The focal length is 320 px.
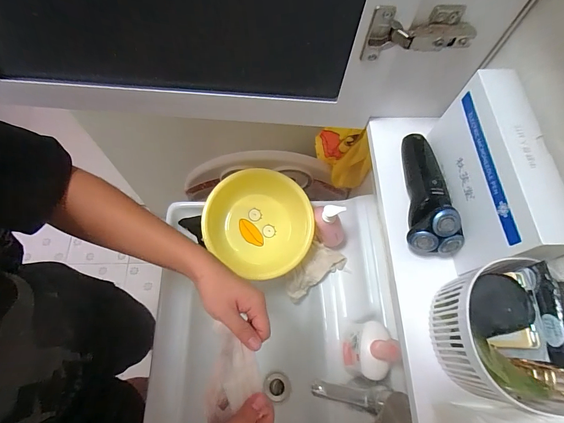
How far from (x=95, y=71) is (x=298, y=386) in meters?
0.71

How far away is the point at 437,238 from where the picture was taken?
338 millimetres

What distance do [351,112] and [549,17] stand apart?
0.21 metres

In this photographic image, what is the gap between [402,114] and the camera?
0.45 metres

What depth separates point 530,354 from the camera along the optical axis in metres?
0.27

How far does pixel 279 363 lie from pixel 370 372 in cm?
27.2

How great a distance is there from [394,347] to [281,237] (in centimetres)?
31.4

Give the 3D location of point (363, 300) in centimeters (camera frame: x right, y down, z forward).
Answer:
(17.4, 19.0, 67.9)

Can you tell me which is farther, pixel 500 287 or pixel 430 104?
pixel 430 104

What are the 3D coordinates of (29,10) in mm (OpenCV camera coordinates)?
(-269, -214, 327)

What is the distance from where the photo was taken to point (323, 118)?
1.457 feet

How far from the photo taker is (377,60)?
1.175 feet

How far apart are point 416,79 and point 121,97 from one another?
0.38 m

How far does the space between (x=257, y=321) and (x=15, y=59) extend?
442mm

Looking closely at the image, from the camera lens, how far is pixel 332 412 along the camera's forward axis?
0.66 metres

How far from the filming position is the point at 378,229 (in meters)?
0.71

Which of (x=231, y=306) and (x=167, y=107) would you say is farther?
(x=167, y=107)

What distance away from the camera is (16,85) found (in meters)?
0.41

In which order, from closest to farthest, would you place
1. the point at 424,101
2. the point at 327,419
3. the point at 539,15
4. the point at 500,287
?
the point at 500,287
the point at 539,15
the point at 424,101
the point at 327,419

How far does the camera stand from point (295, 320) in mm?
758

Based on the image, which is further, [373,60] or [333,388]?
[333,388]

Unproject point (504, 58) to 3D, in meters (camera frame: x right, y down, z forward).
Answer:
(0.249, -0.171, 0.363)

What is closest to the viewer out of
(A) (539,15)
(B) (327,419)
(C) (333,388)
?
(A) (539,15)
